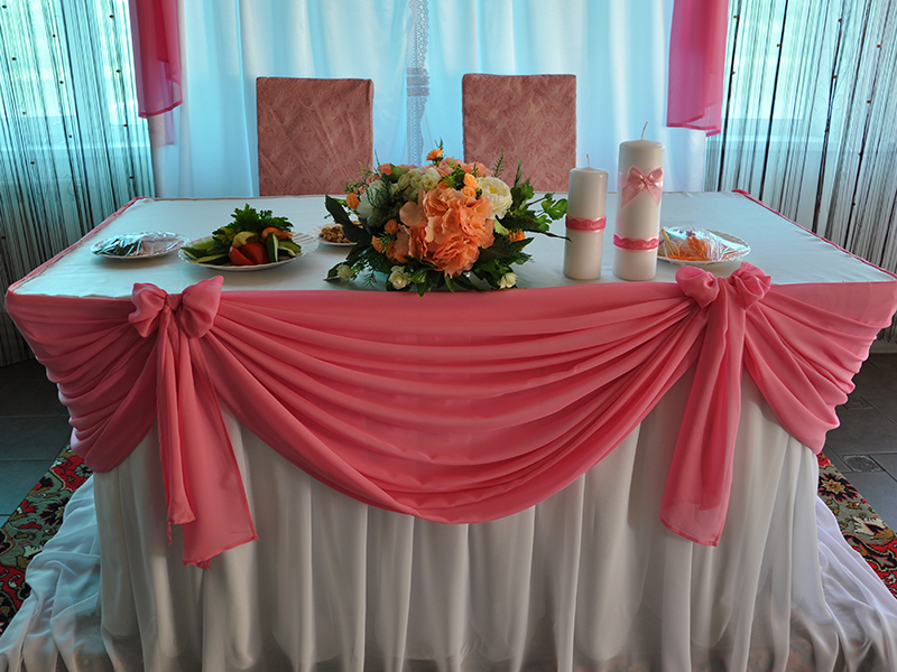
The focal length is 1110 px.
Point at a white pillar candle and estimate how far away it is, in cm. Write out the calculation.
Location: (638, 210)
Edges: (634, 279), (643, 140)
Size in pixels = √((643 − 634)² + (279 − 140)²) = 139 px
Physical size ≈ 23.8 cm
Depth = focal length × physical size / size in pixels = 1110 × 23.8 / 139 = 190.1 cm
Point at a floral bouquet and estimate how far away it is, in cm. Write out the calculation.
Location: (438, 224)
Edges: (342, 226), (564, 213)
Size in pixels = √((564 − 342)² + (226 − 213)²) = 222 px
Physical size ≈ 36.3 cm
Depth = focal length × physical size / size in pixels = 1110 × 36.3 / 222 = 181.5 cm
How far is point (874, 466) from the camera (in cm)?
283.3
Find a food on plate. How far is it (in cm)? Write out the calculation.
Location: (247, 241)
Edges: (182, 251), (292, 234)
Size in pixels = √((292 − 182)² + (251 − 234)²) = 111 px
Physical size ≈ 20.3 cm
Depth = focal length × physical size / size in pixels = 1110 × 20.3 / 111 = 203.0 cm
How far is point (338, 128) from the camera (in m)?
2.948
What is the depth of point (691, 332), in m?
1.866
